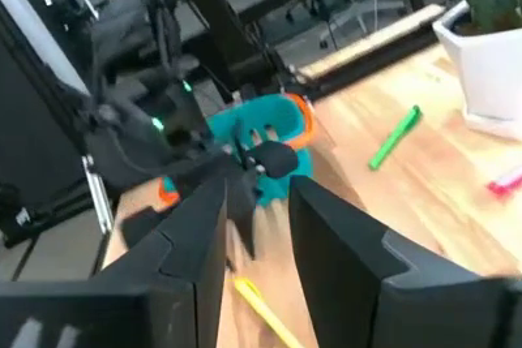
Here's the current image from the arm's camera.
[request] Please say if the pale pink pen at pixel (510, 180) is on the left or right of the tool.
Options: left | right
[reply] right
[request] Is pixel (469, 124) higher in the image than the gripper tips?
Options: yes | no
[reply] yes
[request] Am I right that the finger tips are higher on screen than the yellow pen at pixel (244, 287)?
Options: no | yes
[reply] yes
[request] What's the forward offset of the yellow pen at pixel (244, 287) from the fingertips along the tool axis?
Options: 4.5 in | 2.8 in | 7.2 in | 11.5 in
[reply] 11.5 in
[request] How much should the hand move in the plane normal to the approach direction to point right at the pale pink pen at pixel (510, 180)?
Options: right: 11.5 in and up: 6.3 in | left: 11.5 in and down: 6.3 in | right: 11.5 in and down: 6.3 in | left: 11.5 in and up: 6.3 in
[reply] right: 11.5 in and down: 6.3 in
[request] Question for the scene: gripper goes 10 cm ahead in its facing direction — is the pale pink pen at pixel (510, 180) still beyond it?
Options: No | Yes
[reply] Yes
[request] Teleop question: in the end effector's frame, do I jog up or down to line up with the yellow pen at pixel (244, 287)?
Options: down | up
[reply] down
